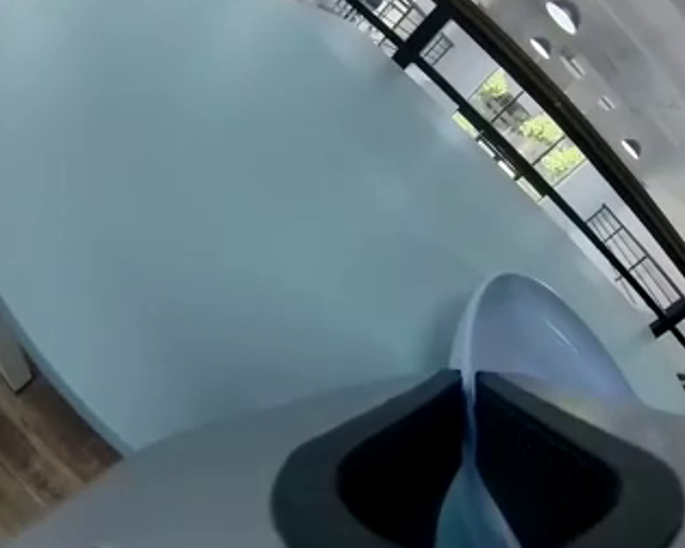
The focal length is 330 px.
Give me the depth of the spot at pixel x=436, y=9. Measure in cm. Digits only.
72.1
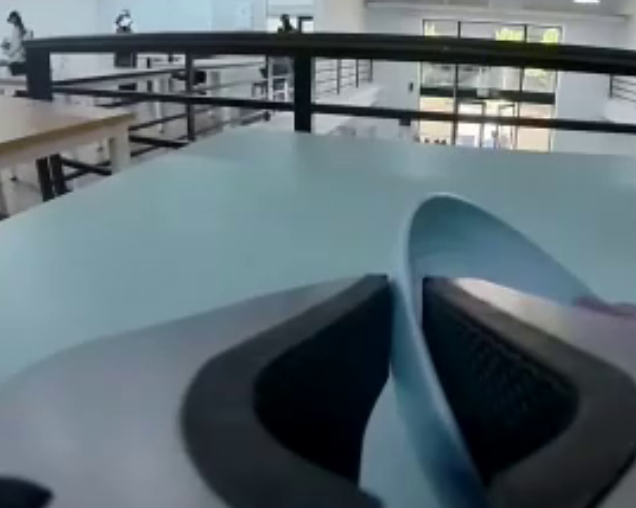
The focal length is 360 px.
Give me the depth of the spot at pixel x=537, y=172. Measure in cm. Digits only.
60.1
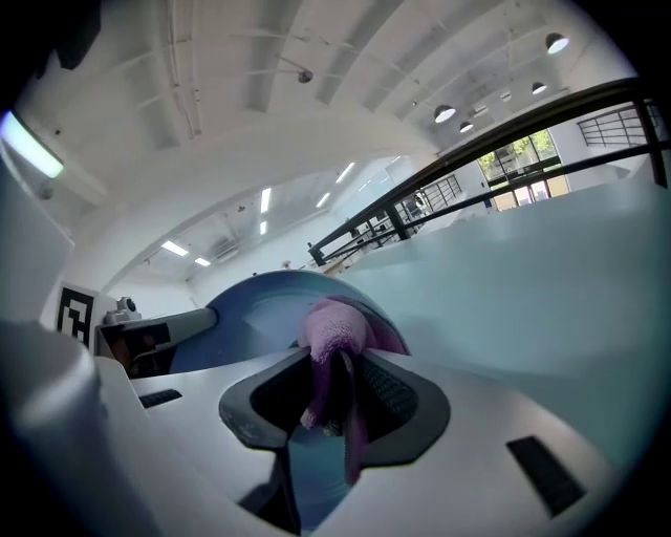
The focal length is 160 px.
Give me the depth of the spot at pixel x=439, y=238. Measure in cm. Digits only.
48.6
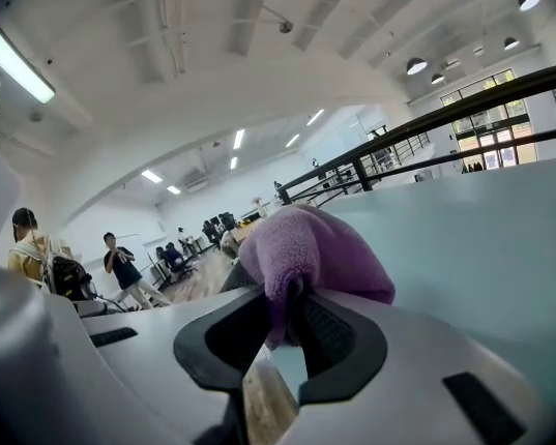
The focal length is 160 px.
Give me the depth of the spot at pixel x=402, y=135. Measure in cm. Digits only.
60.2
